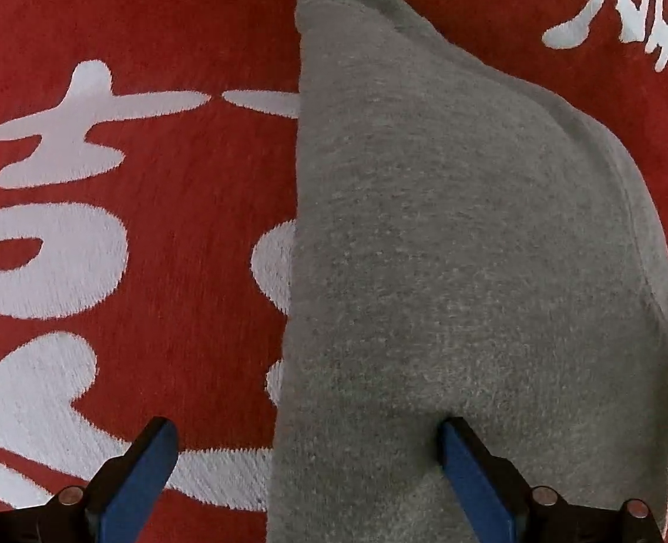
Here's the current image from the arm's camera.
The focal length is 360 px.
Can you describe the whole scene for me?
A piece of plain grey fabric, possibly a folded garment, lies on a red cloth with large white designs. Two dark gripper fingers with blue inner faces reach in from the bottom of the view, and one of them is against the grey fabric.

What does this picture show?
It shows a robot gripper's fingers close to a grey piece of cloth lying on a patterned textile.

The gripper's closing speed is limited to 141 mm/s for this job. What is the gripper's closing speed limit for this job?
141 mm/s

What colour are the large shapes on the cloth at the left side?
They are white.

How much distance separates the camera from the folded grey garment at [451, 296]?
12.5 centimeters

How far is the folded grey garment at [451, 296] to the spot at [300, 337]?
5.5 centimeters

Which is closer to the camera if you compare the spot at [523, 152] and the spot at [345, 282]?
the spot at [345, 282]

